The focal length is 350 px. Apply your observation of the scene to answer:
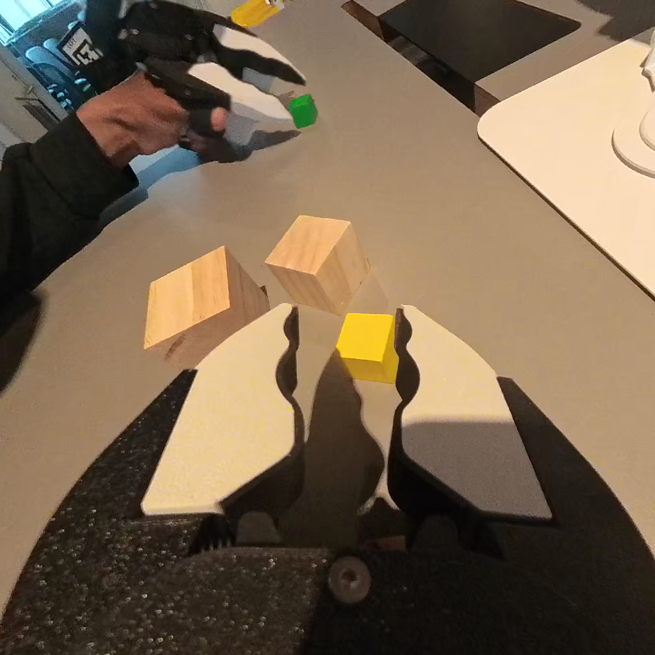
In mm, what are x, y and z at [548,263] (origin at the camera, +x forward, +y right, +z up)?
(178, 115, 33)

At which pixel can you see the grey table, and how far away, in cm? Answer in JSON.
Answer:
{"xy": [496, 274], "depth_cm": 18.6}

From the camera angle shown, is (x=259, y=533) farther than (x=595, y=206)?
No

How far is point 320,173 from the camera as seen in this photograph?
30.5 centimetres

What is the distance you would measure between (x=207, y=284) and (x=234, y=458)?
0.141 meters

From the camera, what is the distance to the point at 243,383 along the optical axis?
88 millimetres

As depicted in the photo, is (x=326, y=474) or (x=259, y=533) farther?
(x=326, y=474)

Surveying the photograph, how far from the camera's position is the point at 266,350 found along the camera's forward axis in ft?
0.326

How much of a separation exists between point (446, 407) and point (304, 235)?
0.149 meters

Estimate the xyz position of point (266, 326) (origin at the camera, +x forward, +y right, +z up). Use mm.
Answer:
(110, -19, 0)

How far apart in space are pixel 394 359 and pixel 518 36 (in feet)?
1.078

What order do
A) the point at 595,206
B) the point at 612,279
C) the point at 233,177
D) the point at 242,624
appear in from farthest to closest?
the point at 233,177, the point at 595,206, the point at 612,279, the point at 242,624

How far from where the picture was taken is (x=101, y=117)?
0.346 metres

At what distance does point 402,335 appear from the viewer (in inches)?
4.46

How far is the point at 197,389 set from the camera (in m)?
0.086

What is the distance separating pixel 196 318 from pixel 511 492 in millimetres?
159

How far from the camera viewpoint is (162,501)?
0.206 ft

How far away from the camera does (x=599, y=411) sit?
5.33 inches
